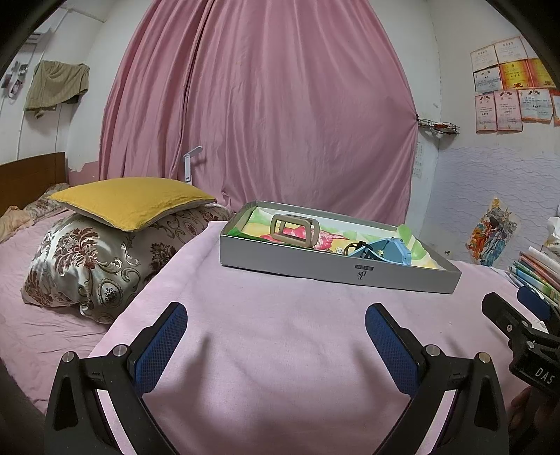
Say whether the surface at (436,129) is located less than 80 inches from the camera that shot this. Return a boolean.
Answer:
true
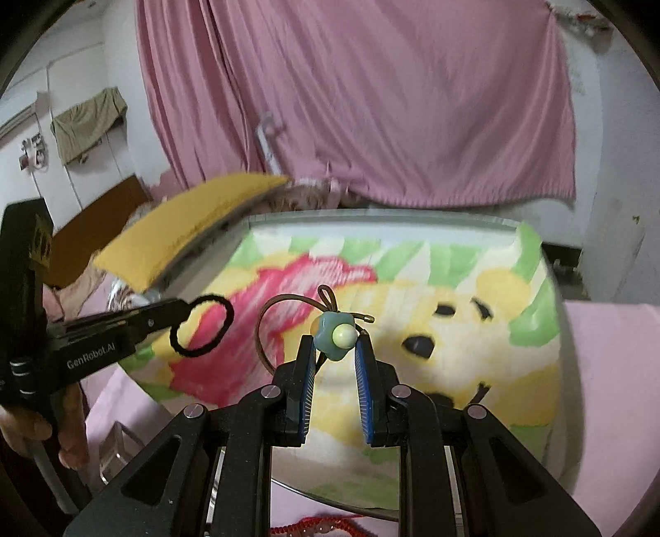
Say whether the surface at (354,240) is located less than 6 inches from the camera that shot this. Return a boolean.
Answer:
false
